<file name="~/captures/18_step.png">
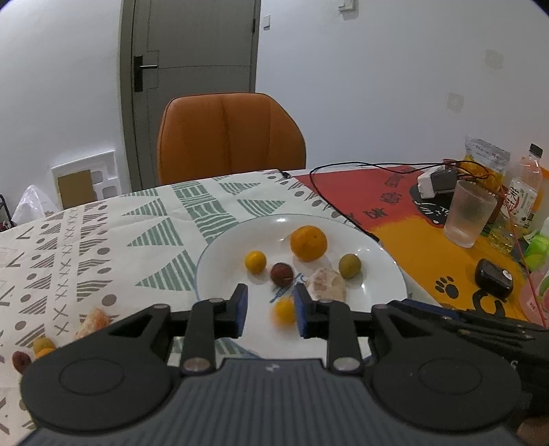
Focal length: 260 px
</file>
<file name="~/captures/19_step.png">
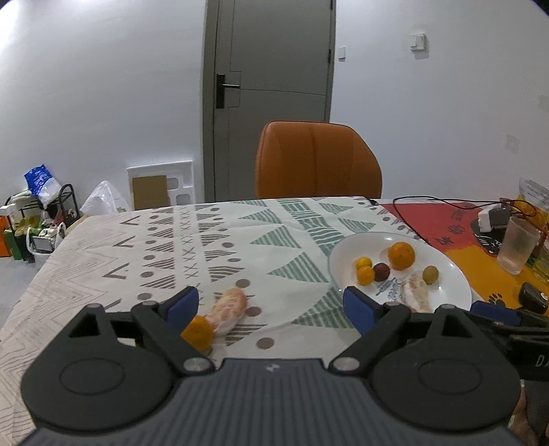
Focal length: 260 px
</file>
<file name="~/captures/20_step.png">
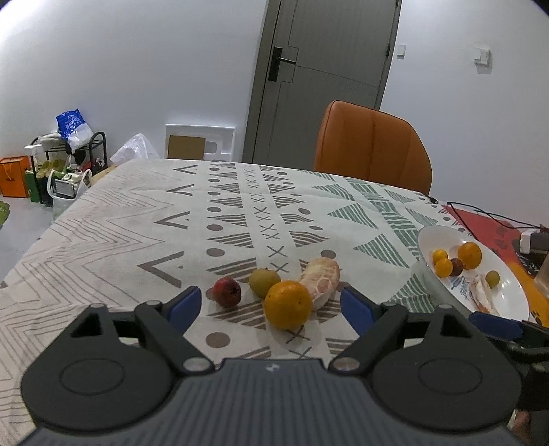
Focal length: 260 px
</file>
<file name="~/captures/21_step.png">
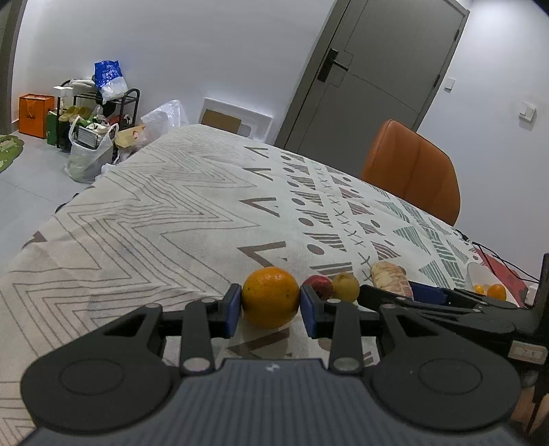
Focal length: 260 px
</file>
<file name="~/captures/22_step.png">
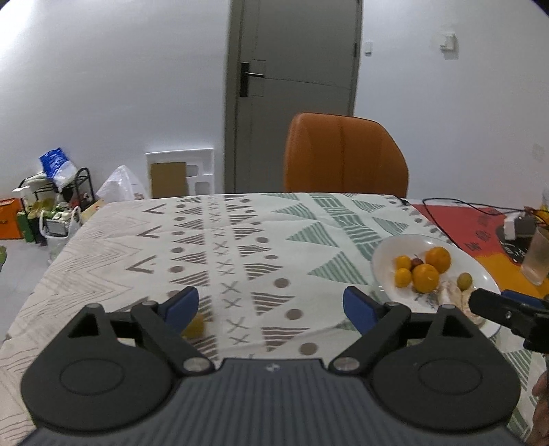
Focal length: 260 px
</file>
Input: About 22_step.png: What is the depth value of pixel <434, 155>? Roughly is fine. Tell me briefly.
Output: Maybe 0.97 m.
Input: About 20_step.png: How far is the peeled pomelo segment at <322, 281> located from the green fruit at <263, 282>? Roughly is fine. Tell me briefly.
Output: Best guess: 0.05 m.
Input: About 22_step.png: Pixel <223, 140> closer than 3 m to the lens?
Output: yes
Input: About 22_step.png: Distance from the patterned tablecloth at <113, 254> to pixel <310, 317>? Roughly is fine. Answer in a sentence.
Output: It comes to 0.29 m.
